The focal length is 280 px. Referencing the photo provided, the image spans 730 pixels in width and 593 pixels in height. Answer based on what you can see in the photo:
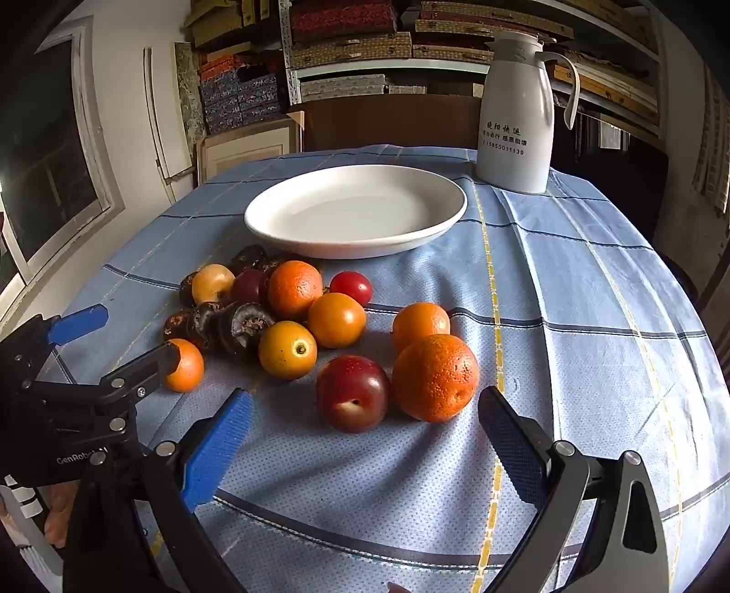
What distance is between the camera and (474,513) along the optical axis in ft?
0.343

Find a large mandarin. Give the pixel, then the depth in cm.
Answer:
(435, 377), 12.5 cm

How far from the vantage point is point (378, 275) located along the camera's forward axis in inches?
9.76

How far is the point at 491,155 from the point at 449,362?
0.429 metres

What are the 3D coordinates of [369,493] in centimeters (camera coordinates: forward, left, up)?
(11.9, -0.1, -9.1)

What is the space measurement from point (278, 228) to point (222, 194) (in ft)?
0.949

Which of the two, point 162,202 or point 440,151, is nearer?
point 440,151

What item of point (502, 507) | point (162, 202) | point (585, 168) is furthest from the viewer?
point (162, 202)

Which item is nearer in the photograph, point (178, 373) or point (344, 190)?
point (178, 373)

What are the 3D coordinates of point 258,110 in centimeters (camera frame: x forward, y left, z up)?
(112.3, 57.4, 105.6)

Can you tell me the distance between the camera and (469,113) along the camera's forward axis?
92.8 centimetres

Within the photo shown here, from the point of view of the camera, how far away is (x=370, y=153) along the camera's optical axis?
0.589m

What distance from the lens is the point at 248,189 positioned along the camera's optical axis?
477mm

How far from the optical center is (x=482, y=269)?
246 millimetres

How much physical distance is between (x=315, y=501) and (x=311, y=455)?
0.088 feet

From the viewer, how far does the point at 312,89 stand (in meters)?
1.006

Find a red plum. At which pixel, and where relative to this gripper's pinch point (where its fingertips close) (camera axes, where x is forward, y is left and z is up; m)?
(353, 393), offset (0.000, 0.008, -0.003)

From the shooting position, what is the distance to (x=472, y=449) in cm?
13.2

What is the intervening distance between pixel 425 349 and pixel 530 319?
119 mm
